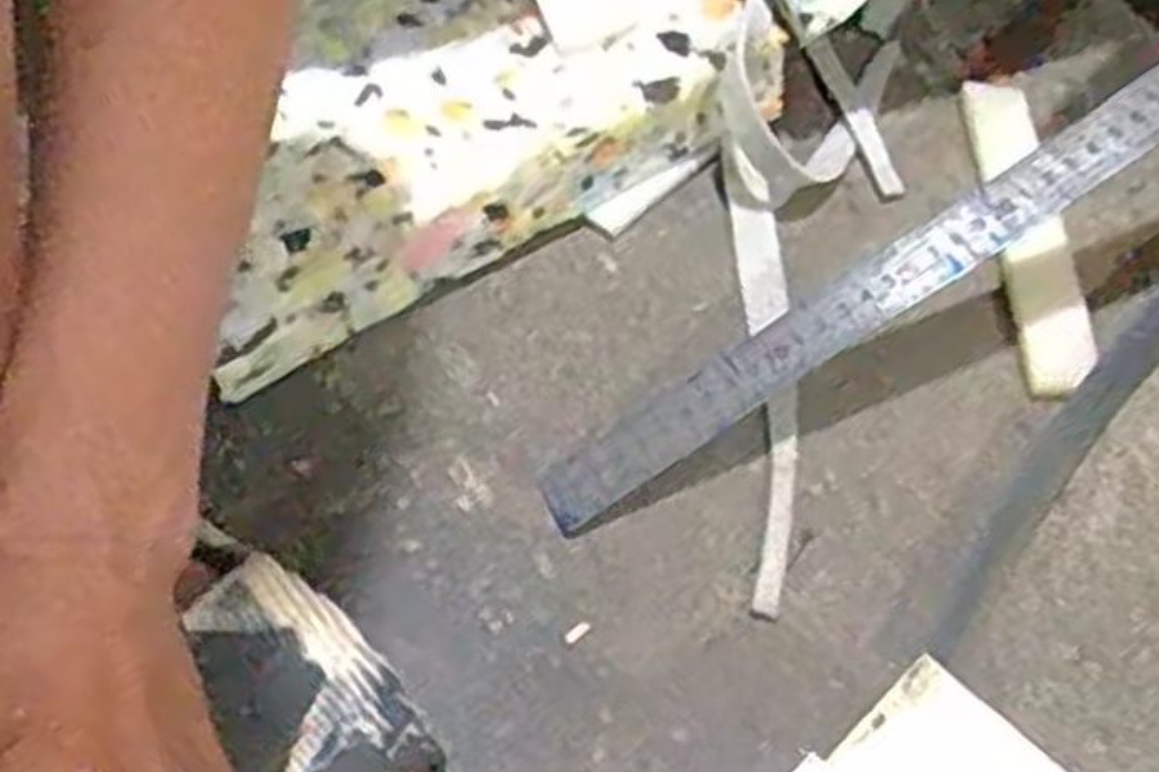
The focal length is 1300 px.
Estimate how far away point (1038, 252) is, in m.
0.565
